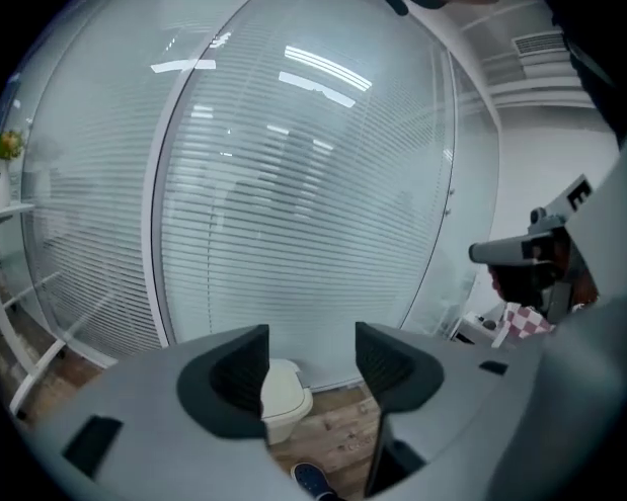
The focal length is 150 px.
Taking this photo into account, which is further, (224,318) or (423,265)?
(423,265)

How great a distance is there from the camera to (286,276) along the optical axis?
0.470 m

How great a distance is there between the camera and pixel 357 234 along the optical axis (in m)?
0.509

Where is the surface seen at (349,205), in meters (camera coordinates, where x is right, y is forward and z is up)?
(0.115, 0.467, 0.141)

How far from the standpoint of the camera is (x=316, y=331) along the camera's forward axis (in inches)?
22.90

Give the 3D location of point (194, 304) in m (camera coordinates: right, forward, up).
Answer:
(-0.365, 0.388, -0.165)

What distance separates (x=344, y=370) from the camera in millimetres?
770

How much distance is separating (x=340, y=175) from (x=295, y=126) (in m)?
0.190

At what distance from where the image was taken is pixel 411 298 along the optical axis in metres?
0.766

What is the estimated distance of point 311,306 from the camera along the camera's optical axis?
535mm

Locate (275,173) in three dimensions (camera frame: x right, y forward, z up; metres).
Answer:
(-0.100, 0.369, 0.201)

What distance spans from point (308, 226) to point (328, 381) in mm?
918

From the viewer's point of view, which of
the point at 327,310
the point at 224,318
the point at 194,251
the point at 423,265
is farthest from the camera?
the point at 423,265

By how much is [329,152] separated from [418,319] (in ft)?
3.653

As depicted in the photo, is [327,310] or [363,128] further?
[327,310]

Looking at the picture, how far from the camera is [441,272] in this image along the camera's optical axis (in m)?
0.807

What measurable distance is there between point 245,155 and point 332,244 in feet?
1.174

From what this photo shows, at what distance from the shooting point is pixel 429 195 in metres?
0.583

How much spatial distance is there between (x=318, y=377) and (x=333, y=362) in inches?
5.10

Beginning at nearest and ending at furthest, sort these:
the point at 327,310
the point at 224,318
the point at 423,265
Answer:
the point at 224,318 < the point at 327,310 < the point at 423,265

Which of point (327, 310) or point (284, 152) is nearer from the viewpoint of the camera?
point (284, 152)

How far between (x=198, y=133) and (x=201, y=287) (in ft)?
1.382

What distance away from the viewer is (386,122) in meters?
0.418
